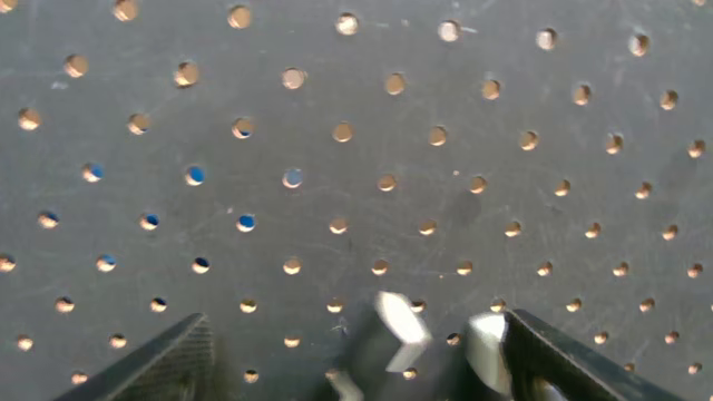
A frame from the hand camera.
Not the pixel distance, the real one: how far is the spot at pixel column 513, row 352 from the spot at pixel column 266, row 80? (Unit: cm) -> 9.5
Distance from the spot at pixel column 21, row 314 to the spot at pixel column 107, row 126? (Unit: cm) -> 6.4
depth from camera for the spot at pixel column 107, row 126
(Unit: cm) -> 9.1
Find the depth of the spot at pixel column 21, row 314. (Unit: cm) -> 10.5
